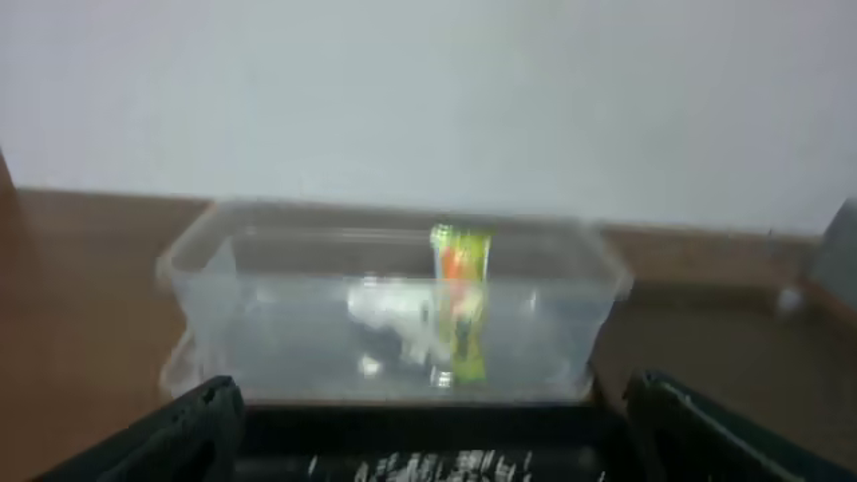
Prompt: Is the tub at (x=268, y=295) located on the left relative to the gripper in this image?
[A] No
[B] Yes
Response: B

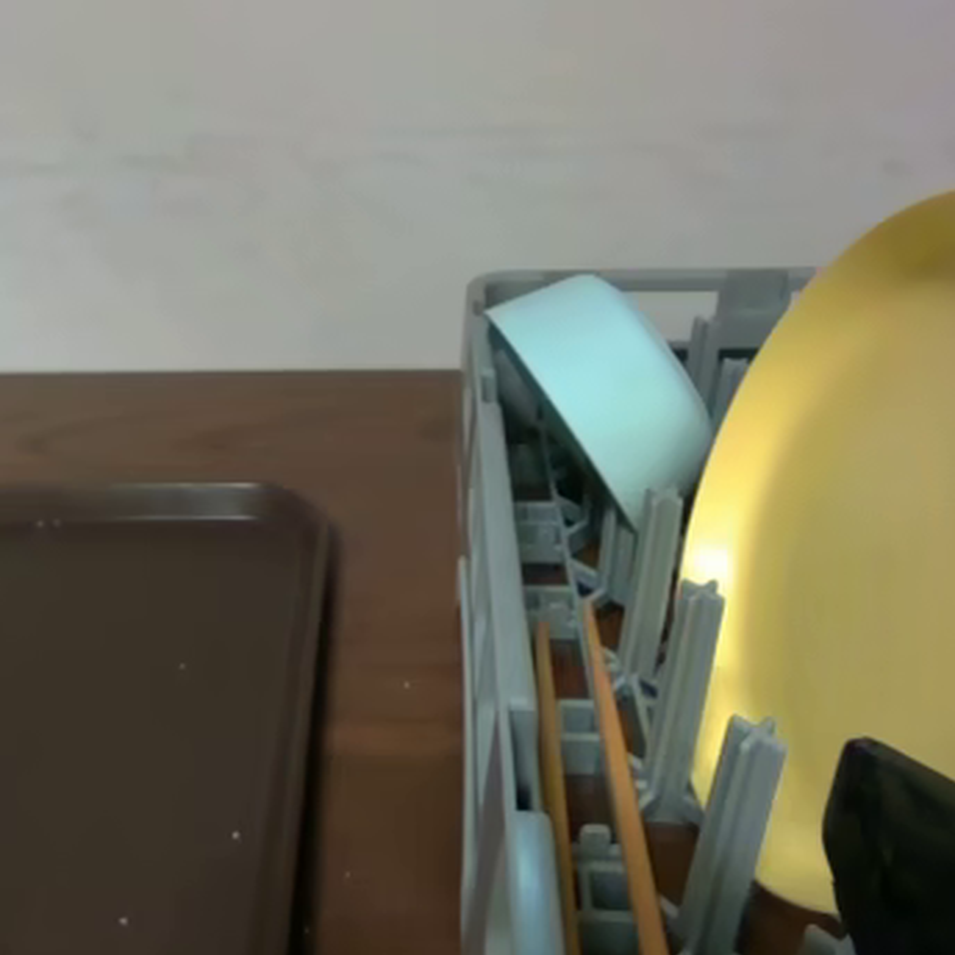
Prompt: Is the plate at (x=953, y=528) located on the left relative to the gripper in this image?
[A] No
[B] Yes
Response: A

